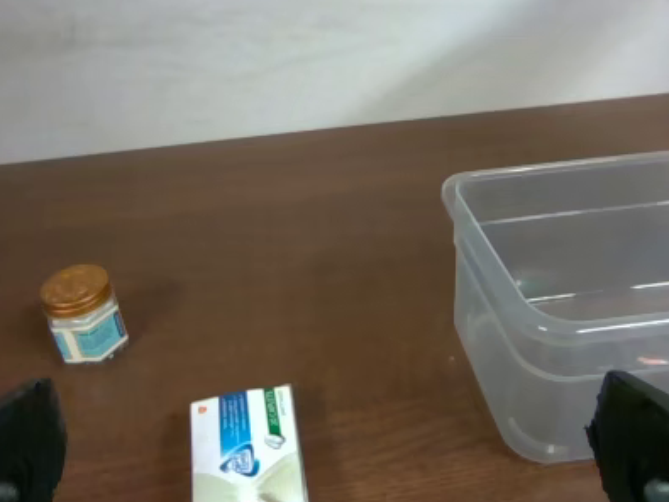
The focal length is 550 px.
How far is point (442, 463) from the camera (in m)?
0.268
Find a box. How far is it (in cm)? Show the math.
Pixel: (248, 448)
Opposite edges: (191, 453), (298, 449)
Size in the image = sqrt((298 - 191)^2 + (453 - 449)^2) = 107 px
Physical size ≈ 4.9 cm
Distance from the camera = focal length * physical size / size in the image = 550 * 4.9 / 107 = 25.2 cm
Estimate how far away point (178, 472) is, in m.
0.270
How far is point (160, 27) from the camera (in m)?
0.564
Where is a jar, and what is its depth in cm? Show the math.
Pixel: (82, 309)
Opposite edges: (67, 267), (98, 359)
Size in the image = sqrt((98 - 67)^2 + (359 - 267)^2) = 97 px
Physical size ≈ 5.9 cm
Distance from the camera = focal length * physical size / size in the image = 550 * 5.9 / 97 = 33.5 cm
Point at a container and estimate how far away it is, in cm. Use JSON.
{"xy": [646, 262], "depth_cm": 34.2}
